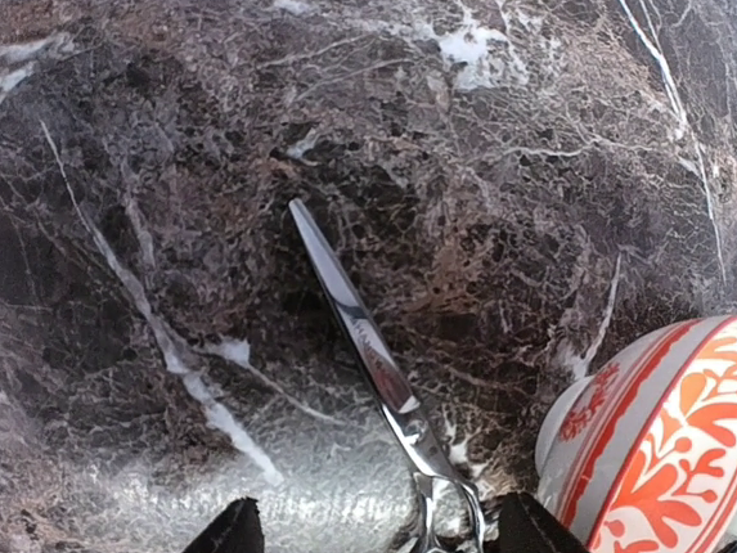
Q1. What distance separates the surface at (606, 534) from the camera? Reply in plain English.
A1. The camera is separated from the surface at (606, 534) by 13.0 centimeters.

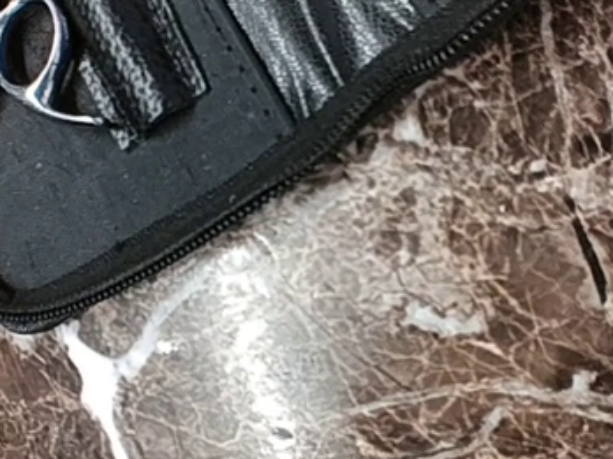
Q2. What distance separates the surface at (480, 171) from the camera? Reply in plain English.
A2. The camera is separated from the surface at (480, 171) by 11.0 centimeters.

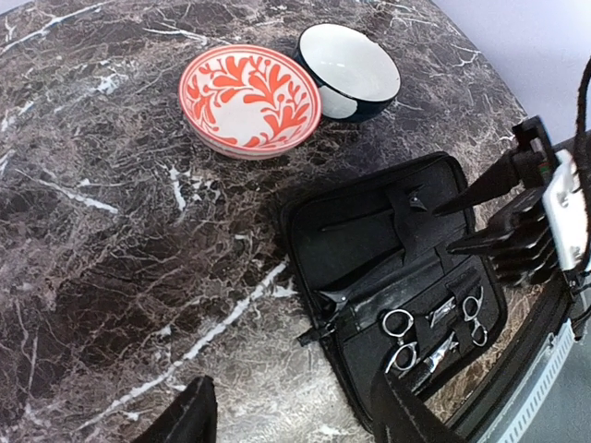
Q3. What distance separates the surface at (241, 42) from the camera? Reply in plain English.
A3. The camera is separated from the surface at (241, 42) by 32.7 centimeters.

